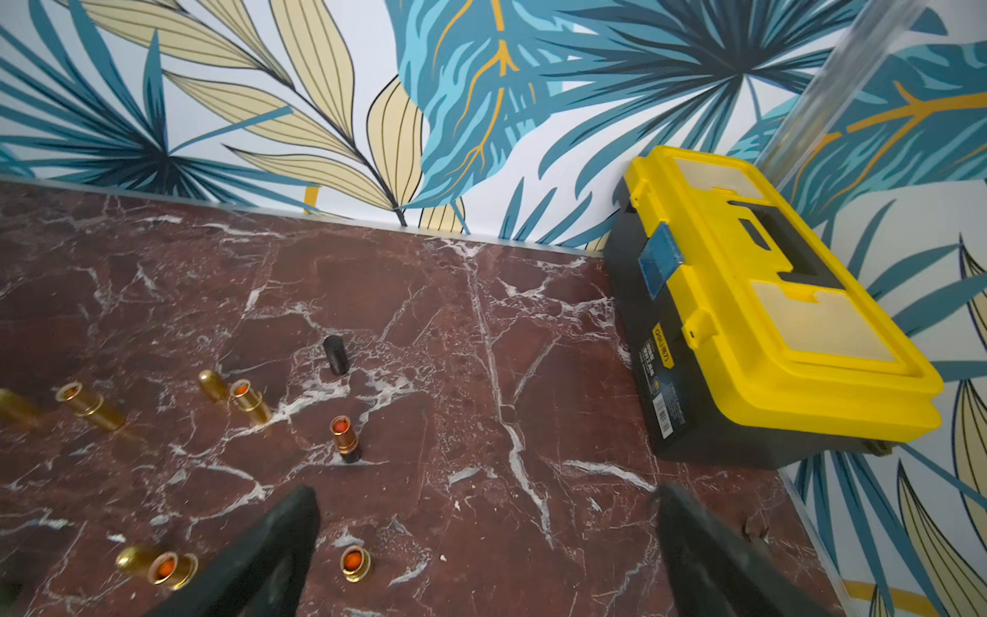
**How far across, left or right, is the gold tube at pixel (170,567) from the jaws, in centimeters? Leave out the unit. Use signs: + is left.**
21.7

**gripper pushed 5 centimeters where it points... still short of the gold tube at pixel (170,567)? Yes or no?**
yes

